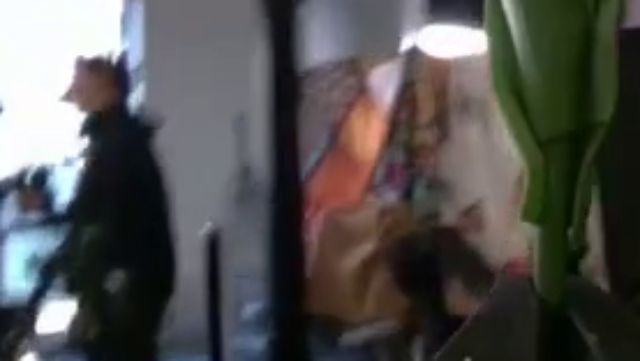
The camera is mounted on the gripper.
<question>how far away is point [421, 59] from the camera in this shot
No need to be exact. Spell it out.</question>
<answer>Three hundred twenty-one centimetres</answer>
<question>What's the depth of point [627, 135] in this frame? No need to be exact. Spell it out.</question>
<answer>Two hundred fifty-one centimetres</answer>
<question>Along the viewing direction, how far away is point [359, 299]? No need to be exact. Spell it out.</question>
<answer>Three hundred ten centimetres</answer>
<question>So how far away from us is point [530, 72] in this picture? No need to be exact. Spell it out.</question>
<answer>Ten centimetres</answer>
<question>Could you tell me how far apart point [359, 299] and point [403, 133] really are? No need to be exact. Spell it out.</question>
<answer>Seventy-four centimetres</answer>
<question>the depth at point [403, 133]? No need to be exact. Spell it out.</question>
<answer>Three hundred twenty-six centimetres</answer>
<question>depth of point [465, 181]
No need to be exact. Spell it out.</question>
<answer>Two hundred ninety-three centimetres</answer>
<question>Work out how far point [368, 332] is from the camera's viewpoint. No need to be exact. Spell it out.</question>
<answer>Two hundred ninety-two centimetres</answer>
